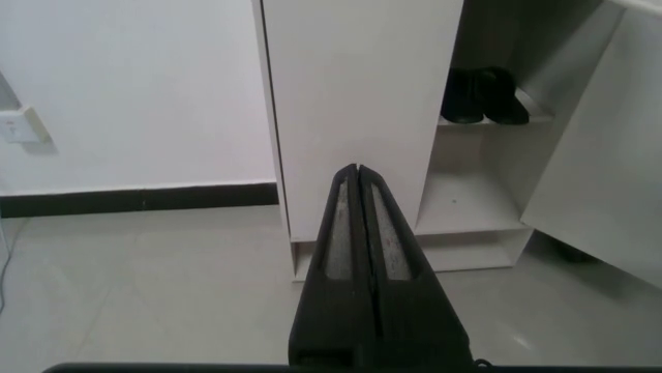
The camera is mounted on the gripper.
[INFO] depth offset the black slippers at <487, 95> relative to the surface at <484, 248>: -167 millimetres
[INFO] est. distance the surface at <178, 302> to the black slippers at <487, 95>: 758 millimetres
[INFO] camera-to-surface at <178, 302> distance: 732 millimetres
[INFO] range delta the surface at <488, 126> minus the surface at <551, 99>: 225 millimetres
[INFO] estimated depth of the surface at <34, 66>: 686 millimetres
